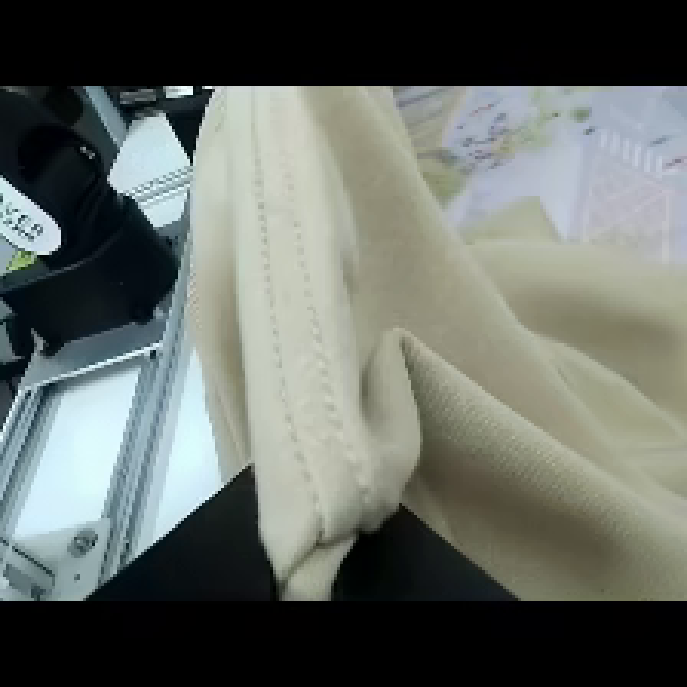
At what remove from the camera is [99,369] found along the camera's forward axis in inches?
25.15

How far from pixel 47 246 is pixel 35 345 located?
0.155 m

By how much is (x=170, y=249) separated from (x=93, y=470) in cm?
24.6

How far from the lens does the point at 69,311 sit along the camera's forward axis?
0.628 m

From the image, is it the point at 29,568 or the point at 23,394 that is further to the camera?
the point at 23,394

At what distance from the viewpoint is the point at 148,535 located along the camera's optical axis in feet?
1.548

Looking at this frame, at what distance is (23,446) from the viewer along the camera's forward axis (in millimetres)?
601

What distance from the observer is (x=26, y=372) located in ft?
2.206

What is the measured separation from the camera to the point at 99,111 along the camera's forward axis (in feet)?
3.488

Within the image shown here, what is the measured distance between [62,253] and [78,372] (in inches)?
4.45

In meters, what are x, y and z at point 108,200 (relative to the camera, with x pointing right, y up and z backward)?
(-0.161, 0.153, -0.599)

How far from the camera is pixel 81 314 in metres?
0.633

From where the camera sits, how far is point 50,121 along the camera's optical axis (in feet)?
1.804

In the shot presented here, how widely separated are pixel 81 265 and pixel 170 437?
174 millimetres

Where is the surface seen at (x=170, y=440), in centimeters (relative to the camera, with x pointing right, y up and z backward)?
(-9.6, -4.5, -52.8)

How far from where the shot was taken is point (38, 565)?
0.484 meters

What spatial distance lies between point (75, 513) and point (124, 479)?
0.146 ft

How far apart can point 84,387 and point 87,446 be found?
0.079 m

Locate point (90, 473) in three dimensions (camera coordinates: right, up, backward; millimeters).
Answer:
(-160, -72, -541)
